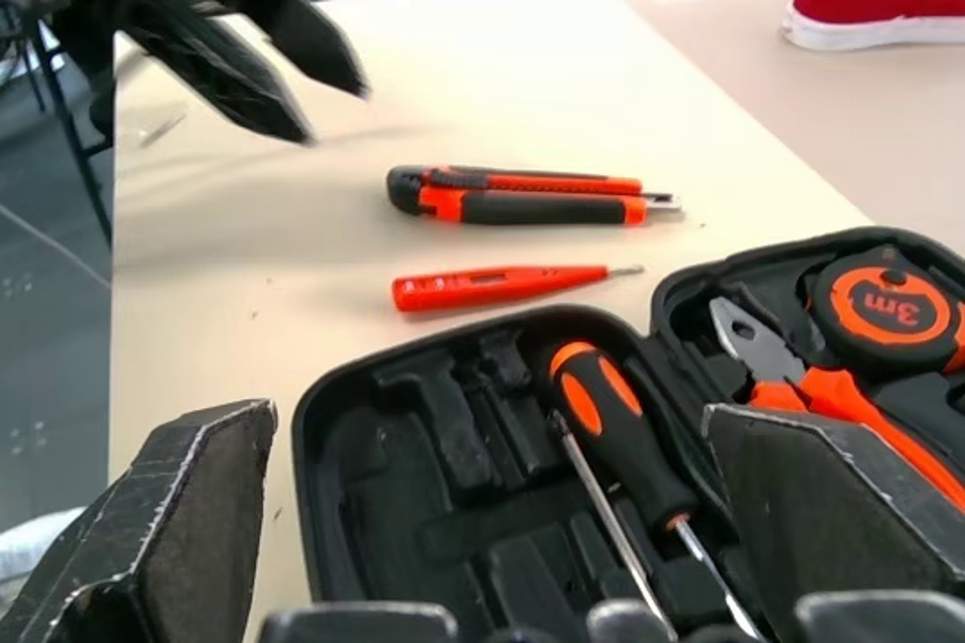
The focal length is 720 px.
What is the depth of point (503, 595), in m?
0.22
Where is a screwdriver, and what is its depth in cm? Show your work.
Position in the image: (466, 289)
Edge pixels: (392, 296), (640, 272)
Apparent size = sqrt((640 - 392)**2 + (296 - 272)**2) = 249 px
Physical size ~ 12.3 cm
Depth = focal length * physical size / apparent size = 720 * 12.3 / 249 = 35.6 cm
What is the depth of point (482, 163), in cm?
42.1
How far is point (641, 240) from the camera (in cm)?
36.8
